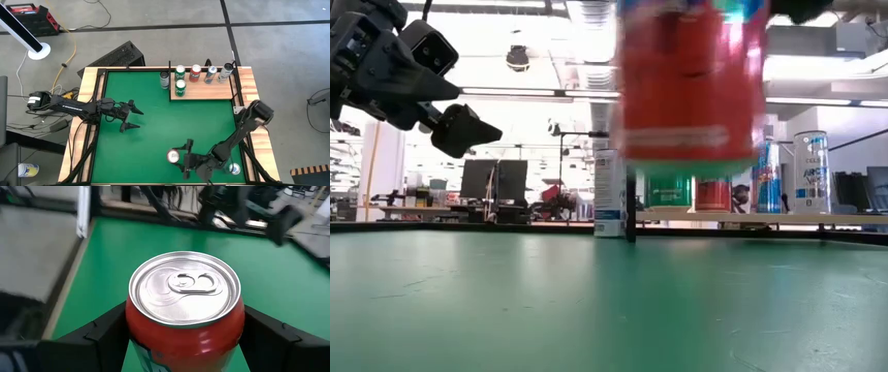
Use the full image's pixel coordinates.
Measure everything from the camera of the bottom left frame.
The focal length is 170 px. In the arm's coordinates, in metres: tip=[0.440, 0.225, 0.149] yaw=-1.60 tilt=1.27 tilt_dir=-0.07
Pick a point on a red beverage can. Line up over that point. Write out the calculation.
Red beverage can: pixel (184, 302)
Where the gripper would land: (183, 307)
Gap right in the picture: about -0.006 m
Gap up in the picture: about -0.021 m (as if seen from straight overhead; perspective puts the point's pixel above the landing spot)
Picture right, in the arm's axes = (cos(yaw), sin(yaw)) = (cos(-1.60), sin(-1.60)) = (-0.029, -1.000)
Picture up, in the arm's axes = (-sin(yaw), cos(yaw)) = (1.000, -0.029)
Move = gap right * picture right + gap up * picture up = -0.006 * (-0.029, -1.000) + (-0.021) * (1.000, -0.029) = (-0.021, 0.007) m
Goal = tip + move = (0.440, 0.225) + (-0.021, 0.007) = (0.419, 0.232) m
Distance to move = sqrt((-0.021)^2 + 0.007^2) = 0.022 m
Already lined up (within 0.02 m)? 0.022 >= 0.02, so no
